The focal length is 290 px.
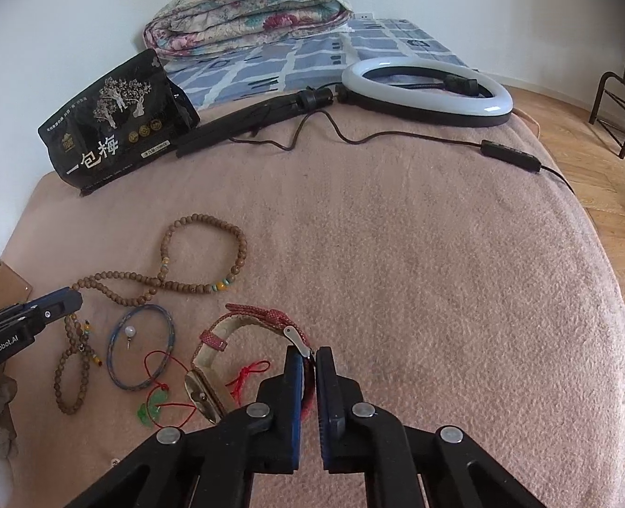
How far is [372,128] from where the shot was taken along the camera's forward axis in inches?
11.56

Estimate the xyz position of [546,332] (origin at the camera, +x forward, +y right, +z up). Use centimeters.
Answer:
(13.5, 15.3, -4.6)

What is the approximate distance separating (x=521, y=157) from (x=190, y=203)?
13.53 inches

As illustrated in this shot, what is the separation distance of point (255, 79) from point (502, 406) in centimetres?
65.6

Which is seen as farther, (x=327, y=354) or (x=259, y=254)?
(x=259, y=254)

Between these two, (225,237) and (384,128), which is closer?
(225,237)

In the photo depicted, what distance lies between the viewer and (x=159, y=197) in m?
0.286

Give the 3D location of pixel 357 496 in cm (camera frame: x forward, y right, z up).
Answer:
(10.6, 2.5, -12.2)

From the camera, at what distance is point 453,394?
5.11 inches

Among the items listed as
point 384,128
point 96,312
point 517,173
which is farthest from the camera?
point 384,128

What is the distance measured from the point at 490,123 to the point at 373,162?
0.583 feet

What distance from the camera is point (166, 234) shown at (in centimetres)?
24.3

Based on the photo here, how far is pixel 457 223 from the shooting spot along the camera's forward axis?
19.8 cm

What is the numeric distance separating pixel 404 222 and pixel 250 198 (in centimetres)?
13.5

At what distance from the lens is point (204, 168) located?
0.990 feet

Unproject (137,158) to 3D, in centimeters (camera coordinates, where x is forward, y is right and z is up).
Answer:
(34.1, -24.8, 14.2)

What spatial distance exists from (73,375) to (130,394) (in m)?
0.081

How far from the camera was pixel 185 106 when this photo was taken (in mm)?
333

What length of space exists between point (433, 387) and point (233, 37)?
3.571 feet

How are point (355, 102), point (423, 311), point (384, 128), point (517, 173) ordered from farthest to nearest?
point (355, 102) > point (384, 128) > point (517, 173) > point (423, 311)

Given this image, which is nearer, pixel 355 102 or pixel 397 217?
pixel 397 217

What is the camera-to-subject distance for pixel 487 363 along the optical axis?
0.443 ft

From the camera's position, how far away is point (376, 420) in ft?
0.232
